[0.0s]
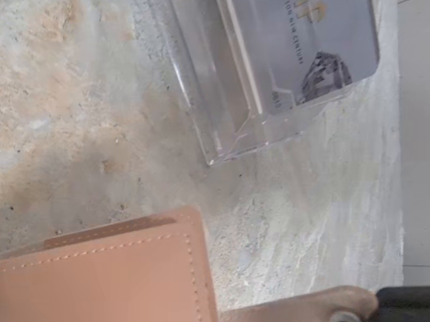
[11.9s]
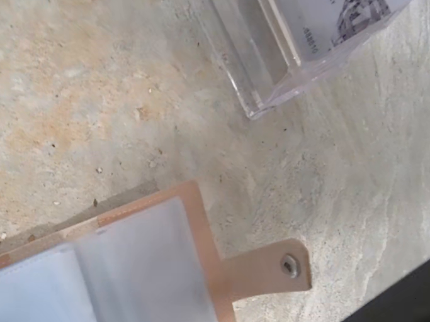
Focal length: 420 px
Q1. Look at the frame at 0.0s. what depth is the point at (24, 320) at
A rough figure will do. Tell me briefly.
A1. Estimated at 5 inches.

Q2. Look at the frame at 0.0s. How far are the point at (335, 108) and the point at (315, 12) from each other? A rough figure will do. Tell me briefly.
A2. I get 8 inches.

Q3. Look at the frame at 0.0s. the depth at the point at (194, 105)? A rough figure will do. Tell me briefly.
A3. Somewhere near 10 inches.

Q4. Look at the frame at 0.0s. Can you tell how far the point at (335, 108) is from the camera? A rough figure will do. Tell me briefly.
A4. It's roughly 18 inches from the lens.

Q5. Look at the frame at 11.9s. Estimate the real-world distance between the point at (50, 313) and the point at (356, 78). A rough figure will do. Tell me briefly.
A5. I get 13 inches.

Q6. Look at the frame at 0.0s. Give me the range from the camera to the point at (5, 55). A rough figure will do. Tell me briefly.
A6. It's about 6 inches away.

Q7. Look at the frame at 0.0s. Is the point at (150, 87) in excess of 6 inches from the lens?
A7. yes

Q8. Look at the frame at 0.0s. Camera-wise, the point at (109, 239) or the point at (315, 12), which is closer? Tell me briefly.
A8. The point at (109, 239) is the nearer one.

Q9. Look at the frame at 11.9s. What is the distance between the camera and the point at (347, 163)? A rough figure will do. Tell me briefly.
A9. The camera is 15 inches from the point at (347, 163).

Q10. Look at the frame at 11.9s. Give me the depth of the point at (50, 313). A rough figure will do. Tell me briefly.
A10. The depth is 5 inches.

